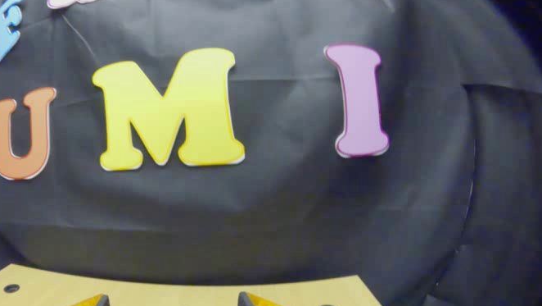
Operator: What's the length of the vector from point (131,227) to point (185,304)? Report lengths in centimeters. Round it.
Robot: The distance is about 25 cm.
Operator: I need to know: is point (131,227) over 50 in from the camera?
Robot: nope
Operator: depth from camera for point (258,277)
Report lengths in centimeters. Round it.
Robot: Close to 60 cm.
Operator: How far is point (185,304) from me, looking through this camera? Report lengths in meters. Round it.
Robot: I'd estimate 0.48 m.
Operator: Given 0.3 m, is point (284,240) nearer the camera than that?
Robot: nope
